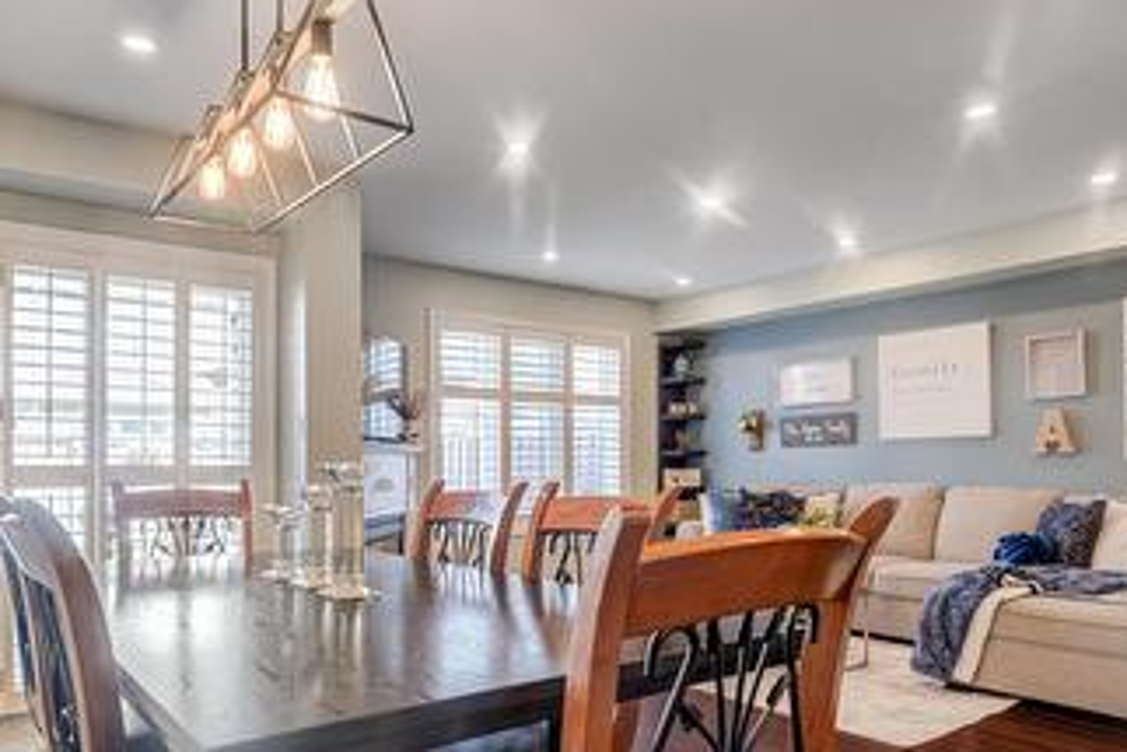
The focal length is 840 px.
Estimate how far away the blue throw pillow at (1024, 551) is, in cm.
459.8
